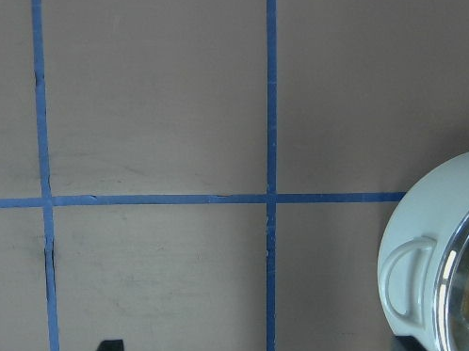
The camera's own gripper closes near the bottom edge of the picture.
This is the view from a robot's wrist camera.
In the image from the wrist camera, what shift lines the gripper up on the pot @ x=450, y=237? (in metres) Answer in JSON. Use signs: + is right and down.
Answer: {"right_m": 0.170, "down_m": -0.002}
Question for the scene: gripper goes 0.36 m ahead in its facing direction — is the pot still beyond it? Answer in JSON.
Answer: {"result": false}
